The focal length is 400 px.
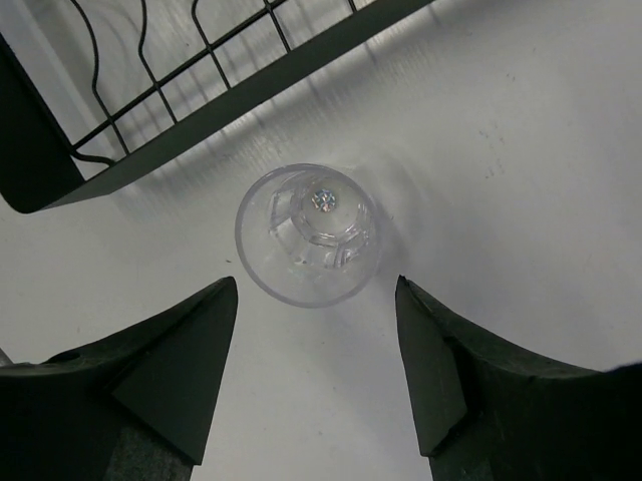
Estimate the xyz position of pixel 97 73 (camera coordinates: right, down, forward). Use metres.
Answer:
(-0.134, -0.096, 0.227)

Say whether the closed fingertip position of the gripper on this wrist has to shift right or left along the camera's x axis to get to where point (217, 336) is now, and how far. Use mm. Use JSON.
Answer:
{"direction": "left", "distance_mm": 30}

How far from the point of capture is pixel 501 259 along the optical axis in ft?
0.74

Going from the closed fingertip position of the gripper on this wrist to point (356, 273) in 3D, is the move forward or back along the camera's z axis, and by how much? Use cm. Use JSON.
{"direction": "forward", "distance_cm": 9.1}

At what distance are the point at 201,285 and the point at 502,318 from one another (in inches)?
7.53

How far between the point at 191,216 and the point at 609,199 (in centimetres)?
23.9

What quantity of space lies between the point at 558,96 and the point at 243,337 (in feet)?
0.77

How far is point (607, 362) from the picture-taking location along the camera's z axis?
0.23 m

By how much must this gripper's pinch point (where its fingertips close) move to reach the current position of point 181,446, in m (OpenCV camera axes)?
(-0.031, 0.033, -0.053)

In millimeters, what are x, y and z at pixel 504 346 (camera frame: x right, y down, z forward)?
(38, 23, 85)

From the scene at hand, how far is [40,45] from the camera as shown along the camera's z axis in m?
0.23

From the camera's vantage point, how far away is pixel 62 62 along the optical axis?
0.23 m

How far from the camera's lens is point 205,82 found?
21.4 cm

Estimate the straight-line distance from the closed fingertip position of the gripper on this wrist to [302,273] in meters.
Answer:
0.10

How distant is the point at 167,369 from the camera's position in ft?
0.29

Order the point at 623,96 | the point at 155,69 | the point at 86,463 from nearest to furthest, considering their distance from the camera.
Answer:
the point at 86,463 → the point at 623,96 → the point at 155,69

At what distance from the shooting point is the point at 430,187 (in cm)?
22.0

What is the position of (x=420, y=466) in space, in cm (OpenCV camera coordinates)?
(6.5, 16.1, 27.6)

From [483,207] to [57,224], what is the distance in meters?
0.28

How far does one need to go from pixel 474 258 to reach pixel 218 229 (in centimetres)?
15.6

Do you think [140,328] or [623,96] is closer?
[140,328]

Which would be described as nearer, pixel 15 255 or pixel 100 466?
pixel 100 466

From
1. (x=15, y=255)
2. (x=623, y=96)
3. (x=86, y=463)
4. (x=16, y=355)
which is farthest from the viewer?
(x=16, y=355)

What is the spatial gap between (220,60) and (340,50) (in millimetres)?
70

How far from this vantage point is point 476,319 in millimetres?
238

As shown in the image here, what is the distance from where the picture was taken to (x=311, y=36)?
196 mm
